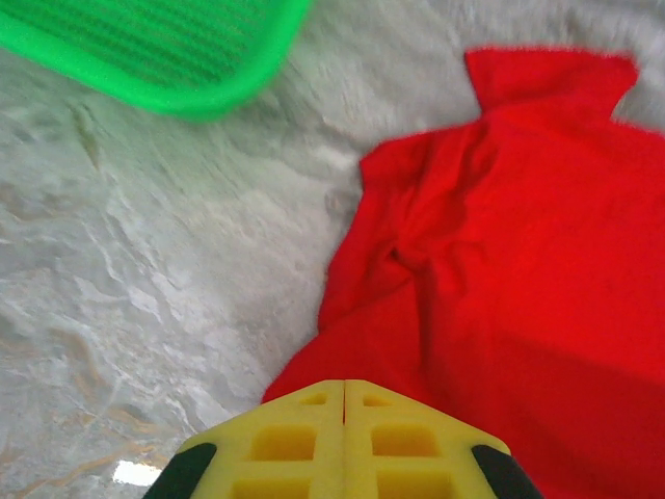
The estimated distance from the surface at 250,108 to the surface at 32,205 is 17cm.
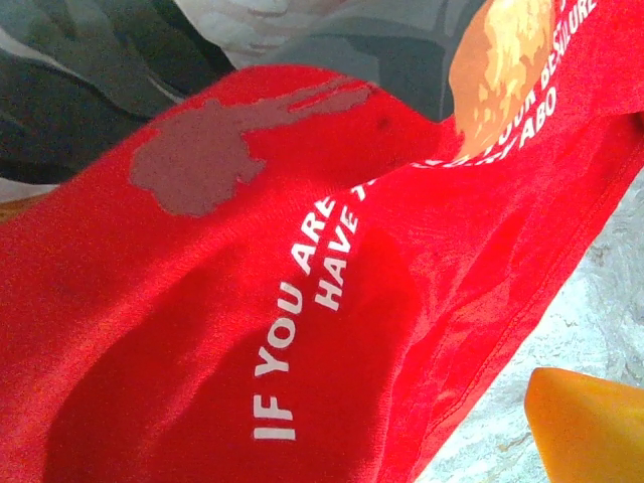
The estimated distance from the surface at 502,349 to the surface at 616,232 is 12cm.
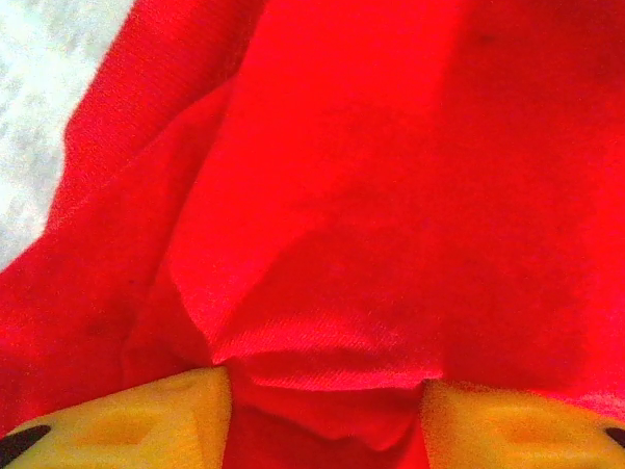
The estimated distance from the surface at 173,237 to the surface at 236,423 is 4cm.
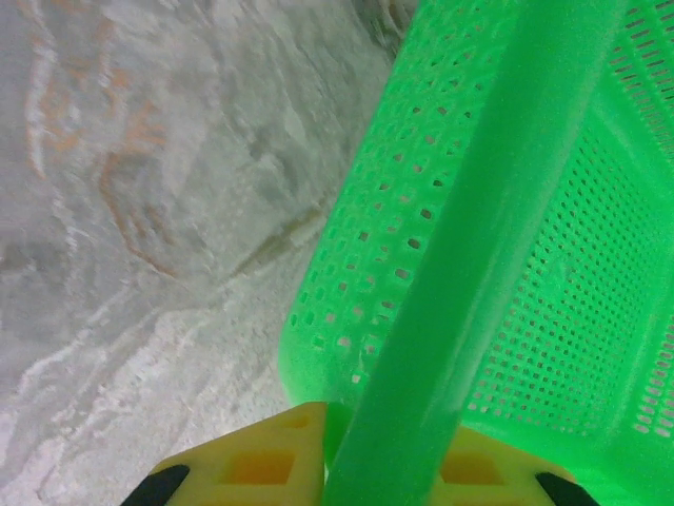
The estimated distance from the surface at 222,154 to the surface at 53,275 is 7cm.
